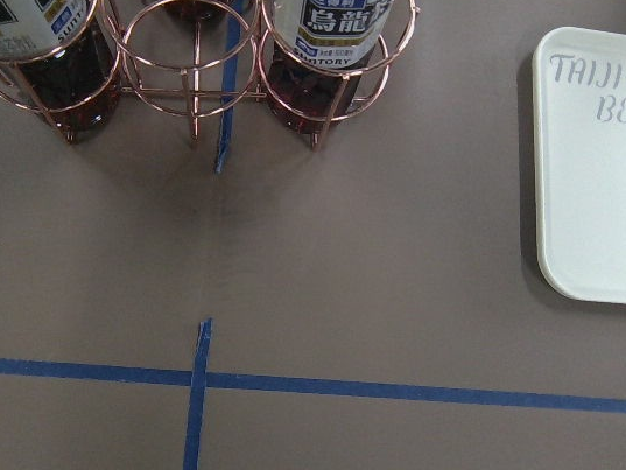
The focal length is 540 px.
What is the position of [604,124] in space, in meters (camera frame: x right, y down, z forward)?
(0.233, -0.088, 0.443)

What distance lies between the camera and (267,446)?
0.36 meters

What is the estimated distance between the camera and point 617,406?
15.59 inches

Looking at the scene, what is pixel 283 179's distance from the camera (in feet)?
1.31

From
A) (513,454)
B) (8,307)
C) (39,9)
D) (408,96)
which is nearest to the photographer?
(39,9)

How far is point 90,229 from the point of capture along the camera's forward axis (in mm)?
373

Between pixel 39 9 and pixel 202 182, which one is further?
pixel 202 182

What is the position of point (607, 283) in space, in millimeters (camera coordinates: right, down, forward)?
(221, 37, 412)

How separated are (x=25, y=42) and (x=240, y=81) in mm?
173

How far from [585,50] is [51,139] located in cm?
42.4

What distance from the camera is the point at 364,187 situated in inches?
16.03

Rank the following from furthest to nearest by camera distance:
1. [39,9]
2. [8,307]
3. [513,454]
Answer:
[513,454] → [8,307] → [39,9]

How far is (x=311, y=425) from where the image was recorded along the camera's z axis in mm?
365

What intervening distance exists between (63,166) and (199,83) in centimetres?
11.6

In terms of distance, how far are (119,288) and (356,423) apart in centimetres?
18.7

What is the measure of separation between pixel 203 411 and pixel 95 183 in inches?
6.92

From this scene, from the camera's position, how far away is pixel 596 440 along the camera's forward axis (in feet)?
1.27

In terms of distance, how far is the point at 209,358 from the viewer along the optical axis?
36.5 centimetres

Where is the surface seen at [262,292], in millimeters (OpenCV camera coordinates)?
(-35, 40, 380)

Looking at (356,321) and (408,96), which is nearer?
(356,321)

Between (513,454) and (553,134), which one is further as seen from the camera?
(553,134)

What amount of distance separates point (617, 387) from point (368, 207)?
0.733 ft

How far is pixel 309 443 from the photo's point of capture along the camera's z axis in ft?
1.19
